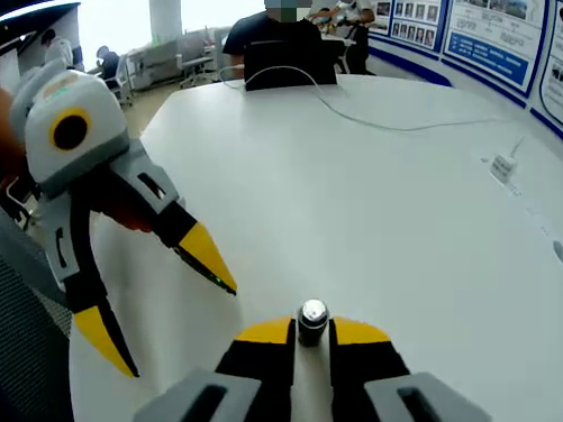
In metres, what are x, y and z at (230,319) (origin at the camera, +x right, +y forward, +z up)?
(-0.039, 0.159, -0.079)

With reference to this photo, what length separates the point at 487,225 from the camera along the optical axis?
200mm

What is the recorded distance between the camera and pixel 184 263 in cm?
19.3

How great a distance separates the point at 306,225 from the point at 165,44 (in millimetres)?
4567

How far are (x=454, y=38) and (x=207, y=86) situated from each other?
8.666 feet

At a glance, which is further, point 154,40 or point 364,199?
point 154,40

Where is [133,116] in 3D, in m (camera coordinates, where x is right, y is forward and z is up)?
(-2.175, 2.718, 1.319)

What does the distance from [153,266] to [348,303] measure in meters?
0.171

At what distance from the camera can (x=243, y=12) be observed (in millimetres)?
3029

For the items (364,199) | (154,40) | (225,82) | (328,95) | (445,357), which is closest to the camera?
(445,357)

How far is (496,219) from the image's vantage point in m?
0.204

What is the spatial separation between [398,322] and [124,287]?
23.4 cm

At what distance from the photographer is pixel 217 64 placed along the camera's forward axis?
3.658 feet

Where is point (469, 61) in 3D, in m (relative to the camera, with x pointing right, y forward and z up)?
(1.808, 1.438, 1.527)

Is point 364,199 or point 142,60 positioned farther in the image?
point 142,60

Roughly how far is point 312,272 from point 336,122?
0.276m

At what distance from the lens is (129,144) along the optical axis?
5.93 inches

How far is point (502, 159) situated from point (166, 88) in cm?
458.3

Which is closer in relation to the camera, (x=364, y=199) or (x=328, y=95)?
(x=364, y=199)

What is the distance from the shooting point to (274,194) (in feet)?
0.816

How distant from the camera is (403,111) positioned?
414 mm

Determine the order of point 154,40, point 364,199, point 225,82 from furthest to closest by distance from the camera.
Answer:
point 154,40 → point 225,82 → point 364,199

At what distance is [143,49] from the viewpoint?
2998 mm
